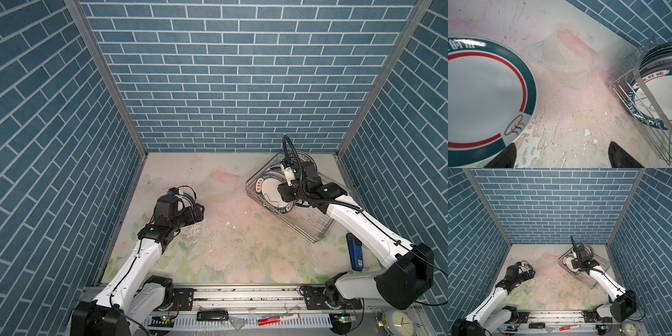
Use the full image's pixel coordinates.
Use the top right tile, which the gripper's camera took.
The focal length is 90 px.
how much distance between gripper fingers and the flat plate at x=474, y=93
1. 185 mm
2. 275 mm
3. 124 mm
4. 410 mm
1
